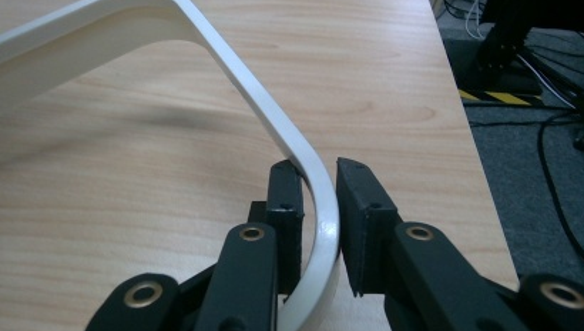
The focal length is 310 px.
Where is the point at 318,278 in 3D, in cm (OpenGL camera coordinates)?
(0.6, -2.7, -7.3)

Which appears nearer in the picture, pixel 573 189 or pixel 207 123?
pixel 207 123

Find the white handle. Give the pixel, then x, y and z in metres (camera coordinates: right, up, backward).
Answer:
(237, 72), at (-0.022, 0.037, -0.121)

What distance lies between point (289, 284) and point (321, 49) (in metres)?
0.21

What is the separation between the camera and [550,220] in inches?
32.90

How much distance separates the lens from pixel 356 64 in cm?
23.9

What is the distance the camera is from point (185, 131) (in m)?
0.20

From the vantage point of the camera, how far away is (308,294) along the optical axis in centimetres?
7.1

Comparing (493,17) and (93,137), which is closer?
(93,137)

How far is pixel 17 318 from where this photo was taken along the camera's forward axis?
0.439 feet

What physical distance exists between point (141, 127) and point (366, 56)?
0.573 feet

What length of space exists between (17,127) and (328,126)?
199mm

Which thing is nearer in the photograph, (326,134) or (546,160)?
(326,134)

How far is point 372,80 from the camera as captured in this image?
0.23 metres

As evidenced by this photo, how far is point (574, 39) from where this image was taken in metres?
1.27

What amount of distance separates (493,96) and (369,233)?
1272 mm

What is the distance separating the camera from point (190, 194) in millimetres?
171

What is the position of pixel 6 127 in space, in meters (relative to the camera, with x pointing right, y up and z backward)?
(-0.183, 0.024, -0.195)
